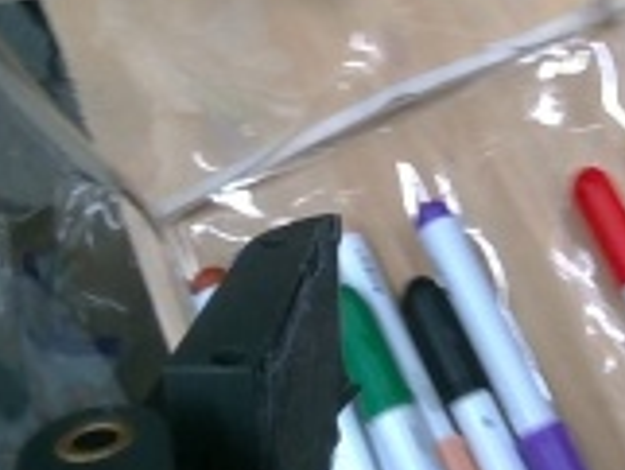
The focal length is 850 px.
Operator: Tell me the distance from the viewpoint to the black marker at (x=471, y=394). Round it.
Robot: 27 cm.
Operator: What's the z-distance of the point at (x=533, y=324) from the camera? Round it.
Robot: 29 cm.
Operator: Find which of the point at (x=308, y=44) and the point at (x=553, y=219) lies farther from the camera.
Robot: The point at (x=308, y=44).
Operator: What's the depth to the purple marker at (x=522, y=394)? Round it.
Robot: 27 cm.
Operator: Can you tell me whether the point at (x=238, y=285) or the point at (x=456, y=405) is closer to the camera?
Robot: The point at (x=238, y=285).
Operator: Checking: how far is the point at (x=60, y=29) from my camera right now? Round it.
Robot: 38 cm.
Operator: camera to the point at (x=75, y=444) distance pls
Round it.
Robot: 7 cm.
